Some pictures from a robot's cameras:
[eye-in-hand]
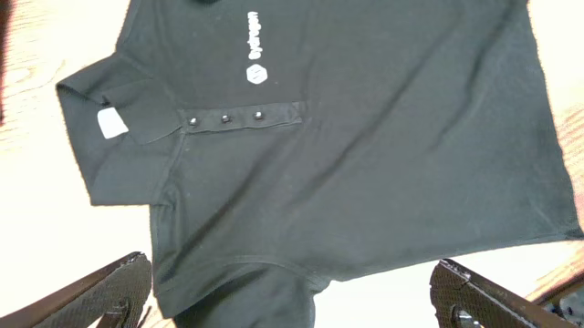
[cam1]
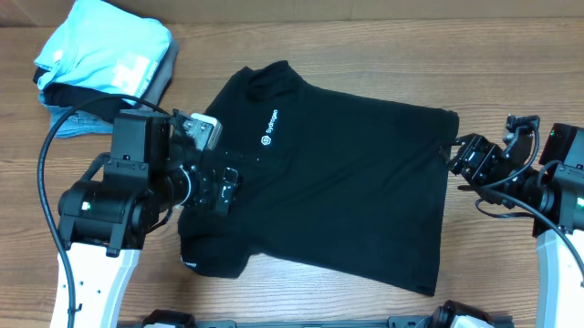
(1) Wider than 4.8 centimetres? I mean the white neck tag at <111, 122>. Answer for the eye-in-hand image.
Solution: no
